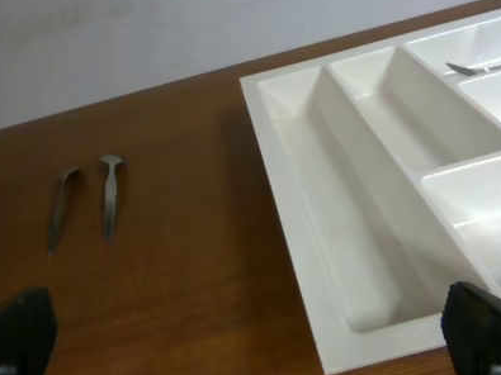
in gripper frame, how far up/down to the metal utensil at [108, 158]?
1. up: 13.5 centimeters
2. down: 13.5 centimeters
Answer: 2
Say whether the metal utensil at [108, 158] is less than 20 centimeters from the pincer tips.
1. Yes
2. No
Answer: 2
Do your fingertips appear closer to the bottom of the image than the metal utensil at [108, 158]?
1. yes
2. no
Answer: 1
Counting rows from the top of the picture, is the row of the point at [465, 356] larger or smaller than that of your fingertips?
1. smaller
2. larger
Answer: 2
